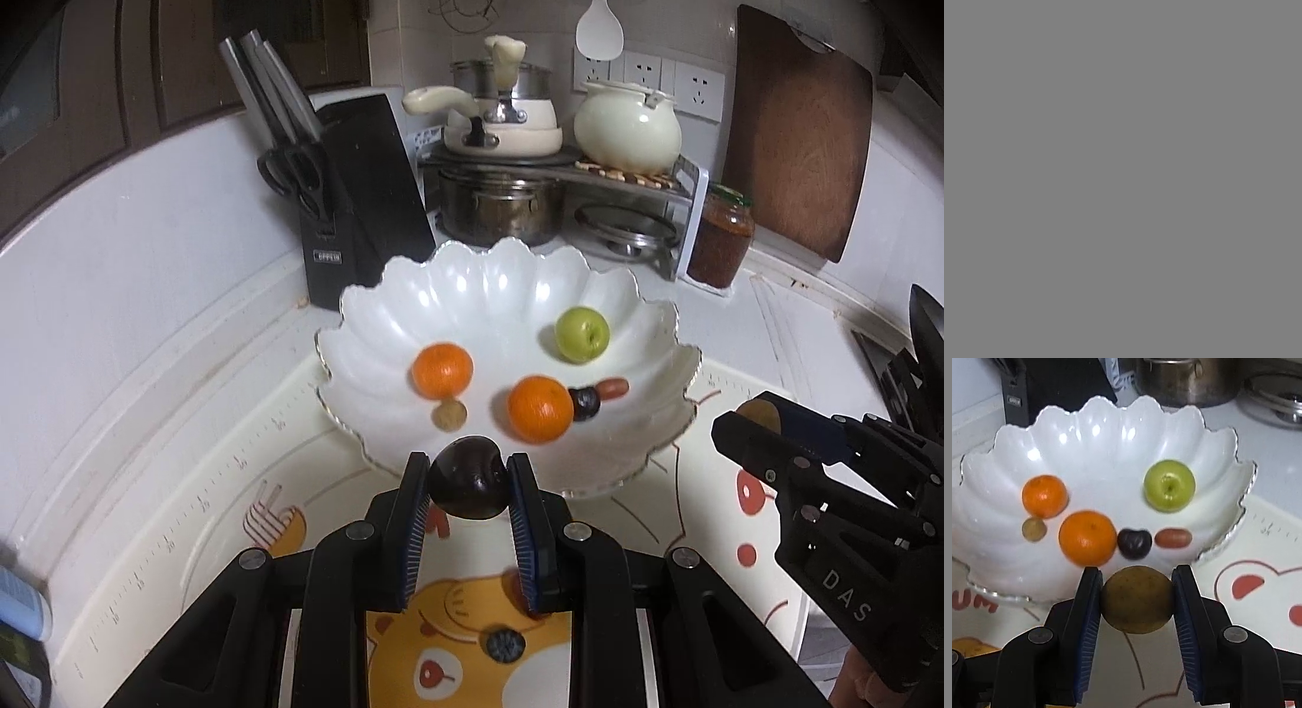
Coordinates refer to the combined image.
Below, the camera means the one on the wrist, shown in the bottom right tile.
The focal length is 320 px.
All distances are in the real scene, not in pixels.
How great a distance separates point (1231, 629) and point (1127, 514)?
9.47 inches

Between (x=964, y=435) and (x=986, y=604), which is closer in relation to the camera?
(x=986, y=604)

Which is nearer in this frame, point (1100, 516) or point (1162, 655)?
point (1162, 655)

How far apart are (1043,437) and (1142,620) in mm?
310

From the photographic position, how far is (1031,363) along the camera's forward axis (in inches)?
13.93

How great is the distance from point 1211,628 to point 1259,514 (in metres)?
0.252

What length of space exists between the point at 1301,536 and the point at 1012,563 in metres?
0.273

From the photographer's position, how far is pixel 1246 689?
0.058 metres

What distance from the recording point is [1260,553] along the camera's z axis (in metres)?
0.272

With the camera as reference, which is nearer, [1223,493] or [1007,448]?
[1223,493]

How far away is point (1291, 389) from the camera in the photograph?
1.388 ft

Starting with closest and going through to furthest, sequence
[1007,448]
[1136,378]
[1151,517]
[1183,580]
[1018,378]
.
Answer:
[1183,580] → [1151,517] → [1007,448] → [1018,378] → [1136,378]

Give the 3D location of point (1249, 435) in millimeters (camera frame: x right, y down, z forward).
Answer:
(175, -136, 415)

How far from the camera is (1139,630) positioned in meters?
0.115

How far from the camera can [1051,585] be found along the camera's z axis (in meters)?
0.260

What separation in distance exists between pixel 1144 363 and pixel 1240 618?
1.374ft

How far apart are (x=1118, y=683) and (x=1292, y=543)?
0.650 ft

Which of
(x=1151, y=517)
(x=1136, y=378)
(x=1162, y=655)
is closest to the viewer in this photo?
(x=1162, y=655)

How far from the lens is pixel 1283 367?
469mm

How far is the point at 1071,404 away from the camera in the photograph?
1.414 feet

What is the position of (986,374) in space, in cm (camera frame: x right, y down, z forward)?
(-22.9, -24.6, 42.8)

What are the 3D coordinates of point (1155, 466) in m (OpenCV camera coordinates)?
(0.026, -0.061, 0.289)

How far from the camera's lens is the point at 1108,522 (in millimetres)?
259
